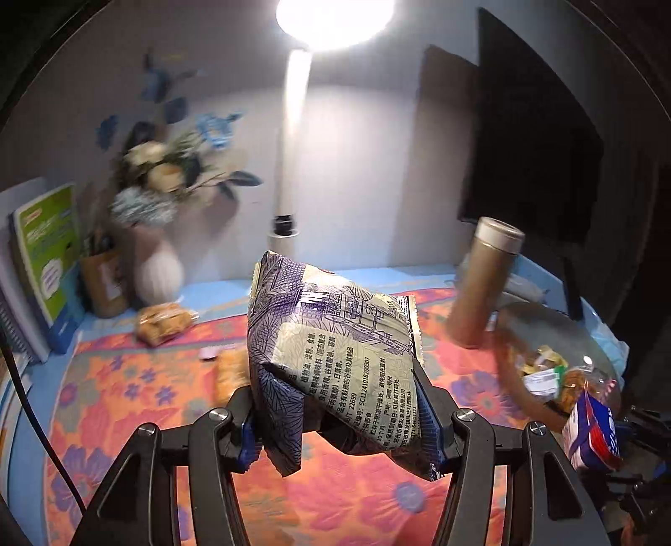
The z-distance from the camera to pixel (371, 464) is 219 mm.
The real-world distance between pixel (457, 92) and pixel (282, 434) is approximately 679 mm.
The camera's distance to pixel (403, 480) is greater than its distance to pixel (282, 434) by 130 mm.
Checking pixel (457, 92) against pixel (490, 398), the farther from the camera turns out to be pixel (457, 92).
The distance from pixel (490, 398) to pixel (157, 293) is 532 mm.
